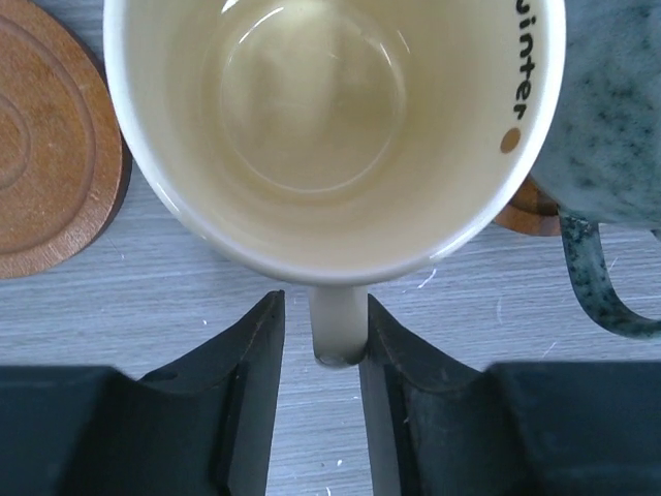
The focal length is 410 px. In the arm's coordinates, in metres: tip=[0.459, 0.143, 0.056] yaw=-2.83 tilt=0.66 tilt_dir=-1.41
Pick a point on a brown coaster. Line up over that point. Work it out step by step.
Brown coaster: at (65, 159)
Where the gripper would land: (319, 301)
Gap right in the picture ≈ -0.095 m
Gap up in the picture ≈ 0.052 m
Picture right, in the arm's axes = (cos(yaw), sin(yaw)) = (cos(-2.83), sin(-2.83)) = (-0.952, -0.307)
Picture up, in the arm's axes = (-sin(yaw), cos(yaw)) = (0.307, -0.952)
Move = gap right × picture right + gap up × picture up = -0.095 × (-0.952, -0.307) + 0.052 × (0.307, -0.952) = (0.106, -0.020) m
Goal = tip + move = (0.459, 0.143) + (0.106, -0.020) = (0.565, 0.123) m
Length of the move = √(0.106² + (-0.020)²) = 0.108 m
Lined up before the move (within 0.02 m)? 0.108 ≥ 0.02, so no
